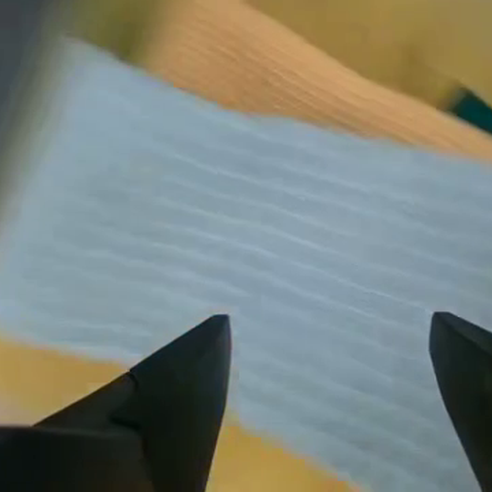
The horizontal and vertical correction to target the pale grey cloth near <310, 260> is 0.003 metres left and 0.005 metres up.
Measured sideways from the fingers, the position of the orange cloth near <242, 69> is 0.026 metres left.
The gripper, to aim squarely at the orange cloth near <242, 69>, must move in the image up.
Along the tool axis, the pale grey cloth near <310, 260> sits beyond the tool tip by 0.032 metres.
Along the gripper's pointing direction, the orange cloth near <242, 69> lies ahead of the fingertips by 0.068 metres.
